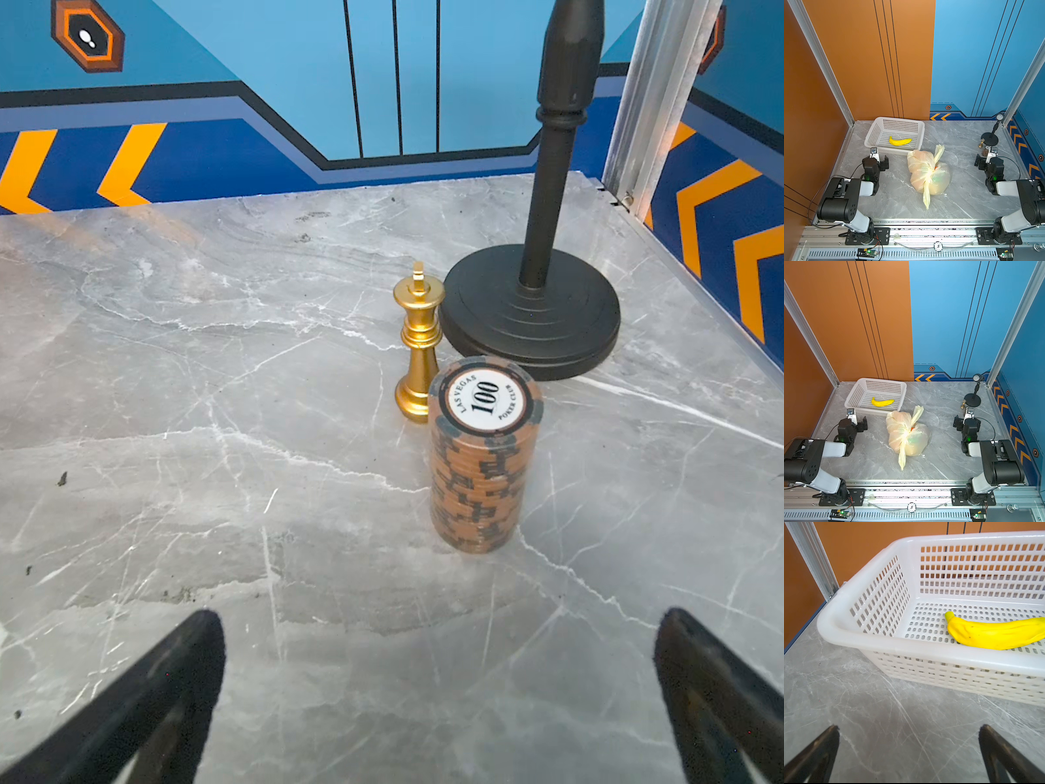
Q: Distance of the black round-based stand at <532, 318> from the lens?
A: Looks like 263 mm.
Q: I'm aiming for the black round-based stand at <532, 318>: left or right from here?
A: Right, no doubt.
